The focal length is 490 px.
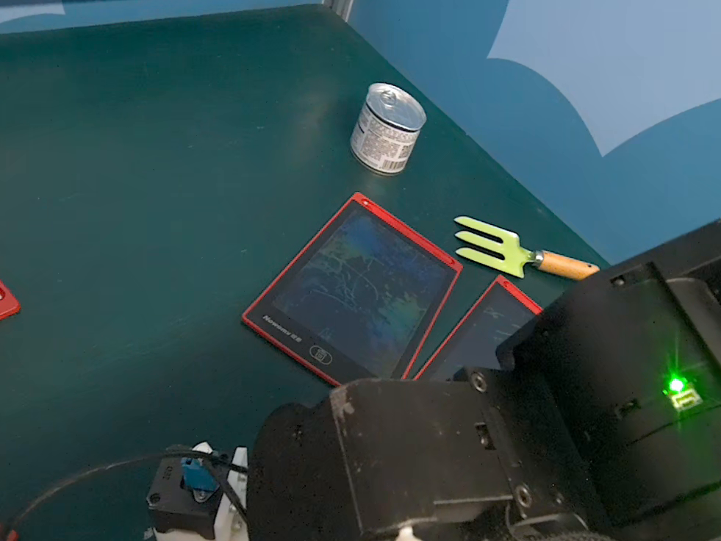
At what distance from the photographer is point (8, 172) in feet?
1.41

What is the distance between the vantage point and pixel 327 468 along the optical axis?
127 millimetres

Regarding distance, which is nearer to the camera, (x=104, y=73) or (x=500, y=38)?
(x=104, y=73)

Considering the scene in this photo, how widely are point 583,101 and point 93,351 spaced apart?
2.050ft

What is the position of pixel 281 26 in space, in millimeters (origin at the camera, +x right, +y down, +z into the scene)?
(-101, -296, 724)

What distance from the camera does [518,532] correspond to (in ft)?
0.42

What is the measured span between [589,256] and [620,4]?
27.8 centimetres

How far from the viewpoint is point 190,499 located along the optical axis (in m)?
0.20

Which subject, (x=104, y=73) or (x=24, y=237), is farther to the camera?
(x=104, y=73)

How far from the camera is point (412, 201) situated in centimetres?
59.2

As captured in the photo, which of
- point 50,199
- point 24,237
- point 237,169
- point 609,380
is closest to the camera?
point 609,380

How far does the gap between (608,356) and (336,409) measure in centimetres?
8.9

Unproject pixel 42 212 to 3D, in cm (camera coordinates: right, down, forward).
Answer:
(-24.5, -3.8, 41.5)

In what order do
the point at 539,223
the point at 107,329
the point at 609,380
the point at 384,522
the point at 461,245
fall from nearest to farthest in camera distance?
1. the point at 384,522
2. the point at 609,380
3. the point at 107,329
4. the point at 461,245
5. the point at 539,223

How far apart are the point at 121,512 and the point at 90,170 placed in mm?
280

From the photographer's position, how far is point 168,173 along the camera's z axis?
1.597 feet

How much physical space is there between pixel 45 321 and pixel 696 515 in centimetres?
39.0

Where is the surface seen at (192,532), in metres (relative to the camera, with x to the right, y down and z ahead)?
(-0.071, 0.106, 0.205)

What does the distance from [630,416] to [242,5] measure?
2.346 ft

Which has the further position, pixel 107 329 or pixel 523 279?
pixel 523 279

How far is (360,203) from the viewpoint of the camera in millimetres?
554

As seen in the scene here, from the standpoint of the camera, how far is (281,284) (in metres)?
0.45

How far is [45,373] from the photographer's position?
33.6 cm
